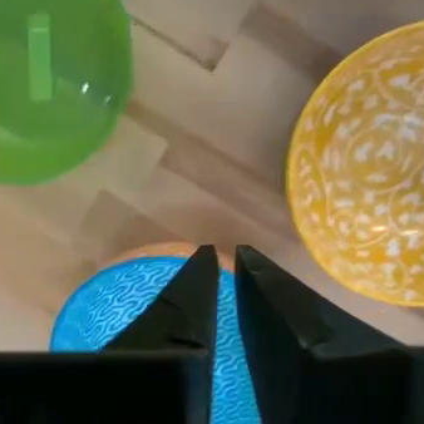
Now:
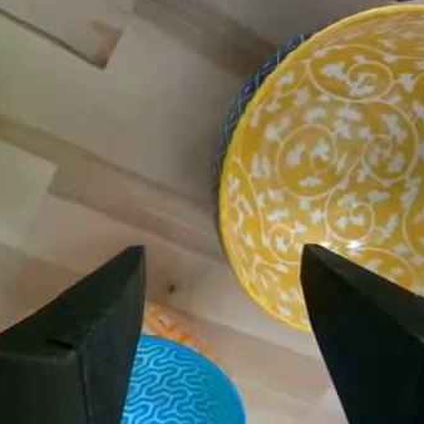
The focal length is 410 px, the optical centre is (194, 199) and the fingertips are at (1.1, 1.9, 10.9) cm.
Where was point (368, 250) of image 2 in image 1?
out of view
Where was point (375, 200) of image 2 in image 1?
out of view
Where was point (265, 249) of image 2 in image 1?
[329, 227]
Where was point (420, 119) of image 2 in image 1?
out of view
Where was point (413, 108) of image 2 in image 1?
out of view
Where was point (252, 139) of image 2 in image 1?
[325, 134]
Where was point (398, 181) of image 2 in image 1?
out of view
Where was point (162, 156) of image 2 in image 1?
[251, 145]
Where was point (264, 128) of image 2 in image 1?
[335, 127]
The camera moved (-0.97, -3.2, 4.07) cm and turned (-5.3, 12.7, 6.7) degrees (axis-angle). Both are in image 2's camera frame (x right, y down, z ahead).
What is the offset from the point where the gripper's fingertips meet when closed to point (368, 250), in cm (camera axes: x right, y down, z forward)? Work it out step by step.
Same point in image 1: out of view, so can't triangulate
Estimated depth: about 18.8 cm
Right of the camera = (x - centre x) * depth / focal length = (368 - 194) * 18.8 / 410 = 8.0 cm
Down from the camera = (y - centre y) * depth / focal length = (250 - 199) * 18.8 / 410 = 2.3 cm
Offset = (right, down, depth) - fingertips = (8.0, 2.3, 18.8) - (1.1, 1.9, 10.9) = (6.9, 0.4, 7.9) cm
If I closed now, would that point be between the fingertips? no
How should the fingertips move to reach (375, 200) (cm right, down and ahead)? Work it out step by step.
Same point in image 1: out of view, so can't triangulate
Estimated depth: about 19.1 cm
Right of the camera = (x - centre x) * depth / focal length = (375 - 194) * 19.1 / 410 = 8.4 cm
Down from the camera = (y - centre y) * depth / focal length = (200 - 199) * 19.1 / 410 = 0.0 cm
Offset = (right, down, depth) - fingertips = (8.4, 0.0, 19.1) - (1.1, 1.9, 10.9) = (7.3, -1.9, 8.2) cm
If I closed now, would that point be between the fingertips? no
